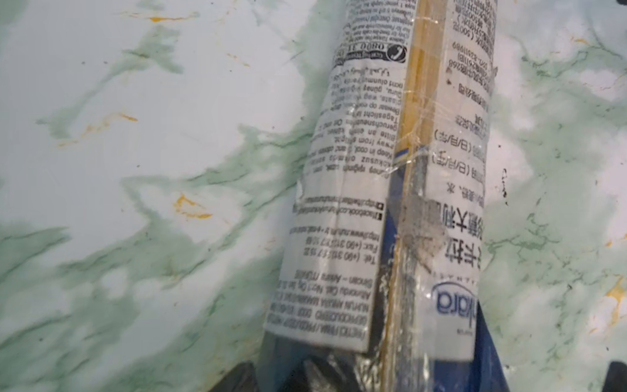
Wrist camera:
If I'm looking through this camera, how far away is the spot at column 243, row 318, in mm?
143 millimeters
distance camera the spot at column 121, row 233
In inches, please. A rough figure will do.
6 inches
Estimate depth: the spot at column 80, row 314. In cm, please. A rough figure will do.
14 centimeters
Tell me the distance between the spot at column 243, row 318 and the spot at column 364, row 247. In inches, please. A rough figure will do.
2 inches
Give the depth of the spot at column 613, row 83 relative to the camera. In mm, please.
162 millimeters
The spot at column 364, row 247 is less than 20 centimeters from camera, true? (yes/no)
yes
